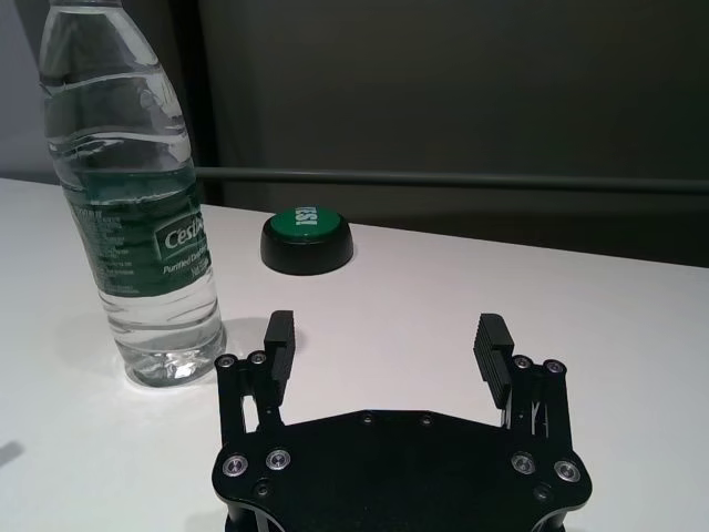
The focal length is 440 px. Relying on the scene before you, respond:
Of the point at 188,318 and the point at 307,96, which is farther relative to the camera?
the point at 307,96

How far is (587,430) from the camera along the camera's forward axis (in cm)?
24.3

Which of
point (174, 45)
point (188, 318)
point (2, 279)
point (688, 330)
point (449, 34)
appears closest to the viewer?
point (188, 318)

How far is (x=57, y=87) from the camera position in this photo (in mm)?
186

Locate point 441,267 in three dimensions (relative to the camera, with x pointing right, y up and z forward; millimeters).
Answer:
(77, 3, 399)

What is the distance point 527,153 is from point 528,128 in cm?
5.0

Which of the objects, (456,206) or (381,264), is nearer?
(381,264)

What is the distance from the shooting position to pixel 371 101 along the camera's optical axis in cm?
86.3

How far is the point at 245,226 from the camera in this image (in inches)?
18.57

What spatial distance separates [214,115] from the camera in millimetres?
948

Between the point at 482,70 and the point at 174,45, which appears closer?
the point at 482,70

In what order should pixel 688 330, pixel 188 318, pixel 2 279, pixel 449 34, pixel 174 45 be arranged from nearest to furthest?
1. pixel 188 318
2. pixel 688 330
3. pixel 2 279
4. pixel 449 34
5. pixel 174 45

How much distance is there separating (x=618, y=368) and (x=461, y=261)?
16.2 cm

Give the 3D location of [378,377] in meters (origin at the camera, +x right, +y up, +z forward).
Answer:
(0.014, -0.068, 0.279)

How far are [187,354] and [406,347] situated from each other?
0.143 meters

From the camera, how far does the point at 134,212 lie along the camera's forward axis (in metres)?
0.210

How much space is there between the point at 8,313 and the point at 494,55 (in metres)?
0.810

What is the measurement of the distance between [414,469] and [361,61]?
2.793 ft

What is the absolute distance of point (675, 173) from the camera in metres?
0.842

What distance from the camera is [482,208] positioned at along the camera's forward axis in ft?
3.090

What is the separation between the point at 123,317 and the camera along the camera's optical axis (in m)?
0.241

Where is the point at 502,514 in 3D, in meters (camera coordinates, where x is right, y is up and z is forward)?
(0.031, -0.051, 0.091)

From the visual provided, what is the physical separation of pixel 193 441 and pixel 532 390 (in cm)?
18.4
